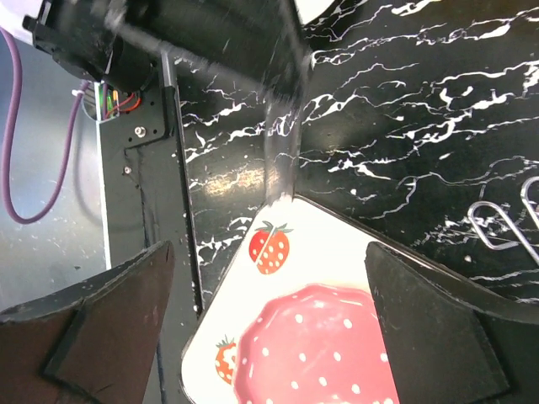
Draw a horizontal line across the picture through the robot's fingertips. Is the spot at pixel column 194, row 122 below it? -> no
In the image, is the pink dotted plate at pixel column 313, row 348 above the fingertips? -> no
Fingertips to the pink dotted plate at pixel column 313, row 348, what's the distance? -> 22.9 cm
